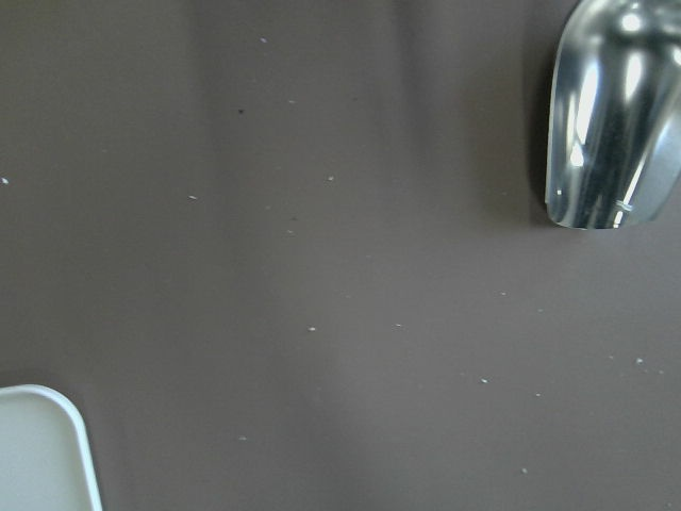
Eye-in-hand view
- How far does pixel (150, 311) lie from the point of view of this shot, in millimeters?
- 312 mm
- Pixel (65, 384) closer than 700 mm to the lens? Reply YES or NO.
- YES
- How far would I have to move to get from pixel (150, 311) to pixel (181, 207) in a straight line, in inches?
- 2.7 in
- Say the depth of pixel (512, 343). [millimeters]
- 322 mm
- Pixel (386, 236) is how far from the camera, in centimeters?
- 31.2 cm
